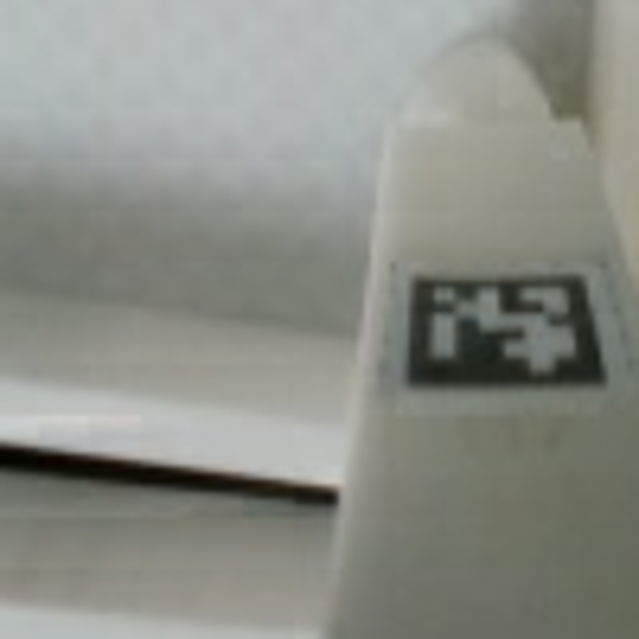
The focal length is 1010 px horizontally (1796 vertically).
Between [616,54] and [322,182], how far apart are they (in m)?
0.061

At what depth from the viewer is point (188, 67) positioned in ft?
0.647

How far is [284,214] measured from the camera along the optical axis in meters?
0.201

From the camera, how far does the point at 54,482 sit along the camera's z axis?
0.707 feet

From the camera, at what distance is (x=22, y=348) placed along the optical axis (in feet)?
0.656

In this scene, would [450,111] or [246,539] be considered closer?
[450,111]

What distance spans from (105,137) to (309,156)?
3.9 cm

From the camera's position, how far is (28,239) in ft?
0.684

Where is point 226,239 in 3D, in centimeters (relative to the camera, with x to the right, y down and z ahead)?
(-1.8, -0.9, 20.4)

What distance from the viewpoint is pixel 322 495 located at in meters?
0.212

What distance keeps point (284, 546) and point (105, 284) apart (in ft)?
0.151

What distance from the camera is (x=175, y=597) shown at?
20.2 centimetres

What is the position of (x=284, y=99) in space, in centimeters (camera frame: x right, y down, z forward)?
(-0.7, -2.4, 19.6)

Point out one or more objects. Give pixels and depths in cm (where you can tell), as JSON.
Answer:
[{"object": "leg", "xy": [514, 546]}, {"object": "tabletop", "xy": [118, 35], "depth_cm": 19.7}]

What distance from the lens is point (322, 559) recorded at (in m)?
0.207

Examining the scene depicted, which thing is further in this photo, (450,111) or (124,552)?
(124,552)

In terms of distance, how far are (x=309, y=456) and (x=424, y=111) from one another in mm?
42
